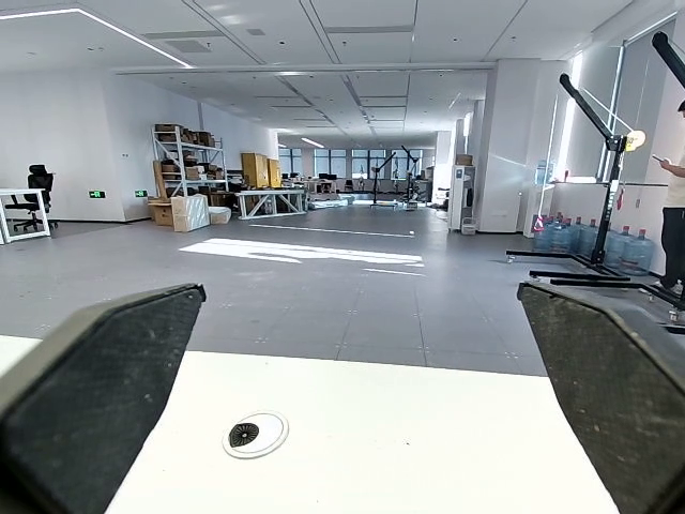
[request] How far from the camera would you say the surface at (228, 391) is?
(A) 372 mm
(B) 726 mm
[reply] A
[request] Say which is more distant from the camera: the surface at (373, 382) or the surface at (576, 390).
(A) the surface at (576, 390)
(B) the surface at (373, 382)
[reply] B
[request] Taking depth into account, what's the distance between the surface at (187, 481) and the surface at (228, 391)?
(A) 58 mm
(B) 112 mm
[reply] B
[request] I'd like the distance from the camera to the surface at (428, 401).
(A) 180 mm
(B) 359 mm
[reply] B
